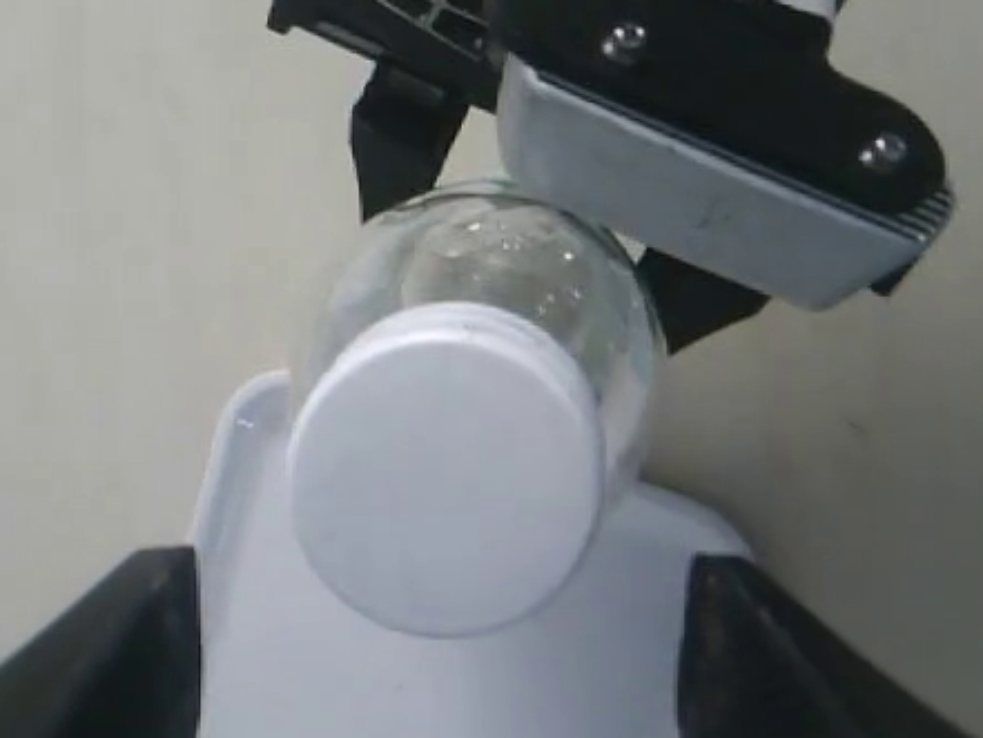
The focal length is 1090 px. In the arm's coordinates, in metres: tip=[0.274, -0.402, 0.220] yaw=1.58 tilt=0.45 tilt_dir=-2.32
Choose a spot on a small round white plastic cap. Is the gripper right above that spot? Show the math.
Small round white plastic cap: at (446, 444)
Where the gripper would land: (487, 603)
Offset right in the picture ≈ -0.005 m
Offset up in the picture ≈ 0.019 m
Picture right, in the arm's axes = (cos(yaw), sin(yaw)) = (cos(1.58), sin(1.58)) = (-0.009, 1.000)
Picture up, in the arm's axes = (-sin(yaw), cos(yaw)) = (-1.000, -0.009)
Move = offset right · picture right + offset up · picture up = -0.005 · (-0.009, 1.000) + 0.019 · (-1.000, -0.009) = (-0.019, -0.005) m
Goal = tip + move = (0.274, -0.402) + (-0.019, -0.005) = (0.255, -0.407) m
Distance to move = √((-0.019)² + (-0.005)²) = 0.01965 m
Lined up (within 0.02 m)? 0.01965 < 0.02, so yes
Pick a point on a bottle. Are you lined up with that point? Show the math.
Bottle: at (480, 362)
Where the gripper would land: (487, 603)
Offset right in the picture ≈ 0.000 m
Offset up in the picture ≈ 0.029 m
Picture right, in the arm's axes = (cos(yaw), sin(yaw)) = (cos(1.58), sin(1.58)) = (-0.009, 1.000)
Picture up, in the arm's axes = (-sin(yaw), cos(yaw)) = (-1.000, -0.009)
Move = offset right · picture right + offset up · picture up = 0.000 · (-0.009, 1.000) + 0.029 · (-1.000, -0.009) = (-0.029, 0.000) m
Goal = tip + move = (0.274, -0.402) + (-0.029, 0.000) = (0.245, -0.402) m
Distance to move = √((-0.029)² + 0.000²) = 0.029 m
Lined up (within 0.02 m)? 0.029 ≥ 0.02, so no
